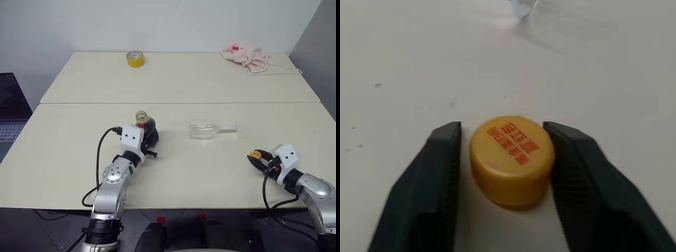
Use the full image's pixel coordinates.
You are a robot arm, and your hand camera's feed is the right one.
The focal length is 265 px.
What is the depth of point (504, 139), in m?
0.088
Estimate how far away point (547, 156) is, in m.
0.082
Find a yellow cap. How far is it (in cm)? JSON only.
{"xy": [511, 159], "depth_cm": 8.7}
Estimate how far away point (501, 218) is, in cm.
9.2
